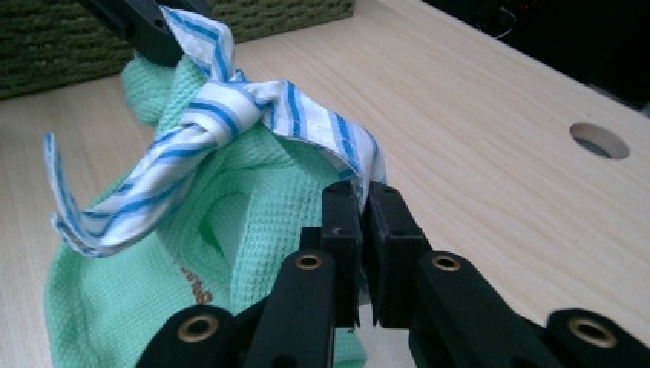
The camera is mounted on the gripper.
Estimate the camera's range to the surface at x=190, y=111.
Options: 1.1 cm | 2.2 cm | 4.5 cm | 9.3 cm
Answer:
9.3 cm
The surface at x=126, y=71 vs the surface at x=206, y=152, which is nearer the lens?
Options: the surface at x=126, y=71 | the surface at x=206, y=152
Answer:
the surface at x=206, y=152
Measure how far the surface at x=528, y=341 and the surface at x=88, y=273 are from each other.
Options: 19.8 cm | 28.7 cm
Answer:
19.8 cm
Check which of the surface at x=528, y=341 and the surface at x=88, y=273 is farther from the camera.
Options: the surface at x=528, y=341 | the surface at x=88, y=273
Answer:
the surface at x=88, y=273
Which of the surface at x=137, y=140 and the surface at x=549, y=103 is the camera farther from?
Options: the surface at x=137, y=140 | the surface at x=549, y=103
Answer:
the surface at x=549, y=103
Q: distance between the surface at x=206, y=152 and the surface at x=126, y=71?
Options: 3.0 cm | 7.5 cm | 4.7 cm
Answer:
7.5 cm
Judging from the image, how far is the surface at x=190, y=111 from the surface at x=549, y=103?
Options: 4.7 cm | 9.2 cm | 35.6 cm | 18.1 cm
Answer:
35.6 cm
